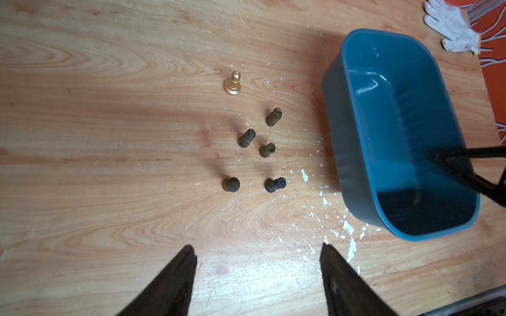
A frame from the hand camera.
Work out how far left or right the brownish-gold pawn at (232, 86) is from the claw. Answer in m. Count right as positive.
-0.033
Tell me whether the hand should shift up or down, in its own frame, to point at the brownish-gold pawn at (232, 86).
up
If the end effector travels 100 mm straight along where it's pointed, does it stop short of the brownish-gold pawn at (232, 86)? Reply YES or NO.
YES
